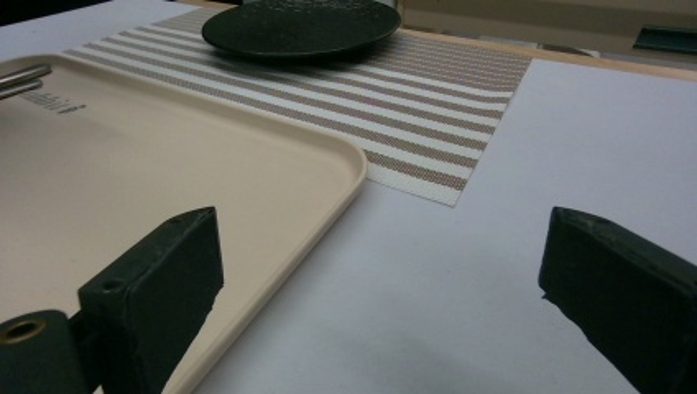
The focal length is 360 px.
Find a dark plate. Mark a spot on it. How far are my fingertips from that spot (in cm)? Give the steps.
Where the fingertips would meet: at (376, 217), depth ~ 11.2 cm
Dark plate: at (270, 28), depth ~ 39.9 cm
Ahead = object depth - fingertip depth = 39.9 - 11.2 = 28.7 cm
Right of the fingertips ~ -9.6 cm
Down from the fingertips ~ -19.5 cm
Distance = sqrt(ahead**2 + right**2 + down**2) = sqrt(28.7**2 + (-9.6)**2 + (-19.5)**2) = 36.0 cm
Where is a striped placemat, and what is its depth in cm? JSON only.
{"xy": [415, 102], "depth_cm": 28.1}
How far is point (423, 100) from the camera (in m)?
0.28
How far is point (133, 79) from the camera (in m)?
0.30
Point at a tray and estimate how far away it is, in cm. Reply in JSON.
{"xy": [127, 151], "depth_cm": 23.4}
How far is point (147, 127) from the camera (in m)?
0.26
